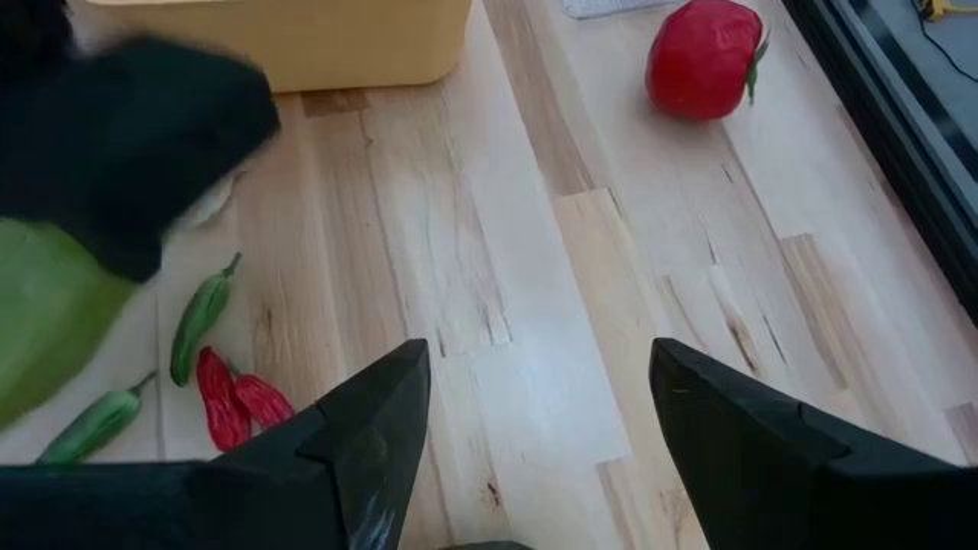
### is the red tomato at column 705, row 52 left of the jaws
Nope

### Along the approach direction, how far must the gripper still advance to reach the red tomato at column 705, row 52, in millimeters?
207 mm

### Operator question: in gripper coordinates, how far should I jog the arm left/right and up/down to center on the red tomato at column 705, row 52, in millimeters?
Right by 105 mm / up by 77 mm

